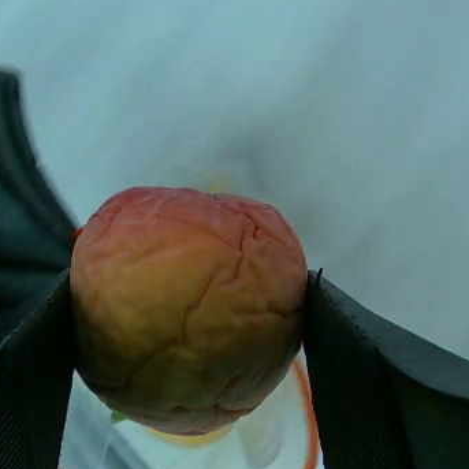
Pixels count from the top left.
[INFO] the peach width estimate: 5.3 centimetres
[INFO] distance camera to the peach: 11.0 centimetres
